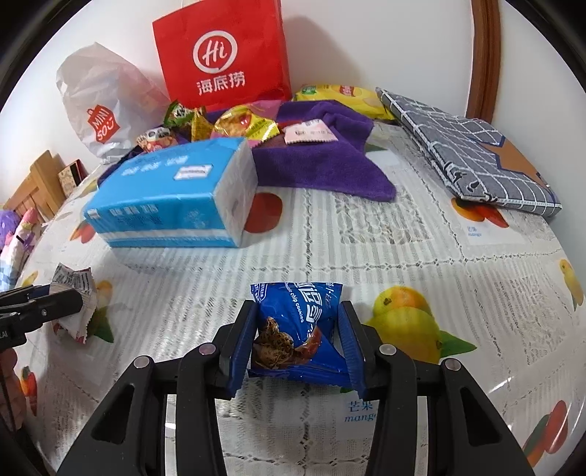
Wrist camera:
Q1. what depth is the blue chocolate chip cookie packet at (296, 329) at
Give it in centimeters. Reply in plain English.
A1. Estimated at 10.2cm.

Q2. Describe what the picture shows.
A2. Black gripper fingers reach toward a small blue packet on a table with a fruit-patterned covering, with a blue box, a purple cloth holding snack packets, a red bag and a folded patterned cloth further back.

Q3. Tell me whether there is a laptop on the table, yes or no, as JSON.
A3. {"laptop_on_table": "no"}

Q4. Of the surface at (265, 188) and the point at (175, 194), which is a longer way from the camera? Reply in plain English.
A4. The surface at (265, 188) is deeper.

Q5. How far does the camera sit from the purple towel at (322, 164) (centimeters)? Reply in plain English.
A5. Looks like 19.2cm.

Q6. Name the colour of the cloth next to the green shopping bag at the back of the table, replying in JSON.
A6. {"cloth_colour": "purple", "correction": "the shopping bag is red, not green"}

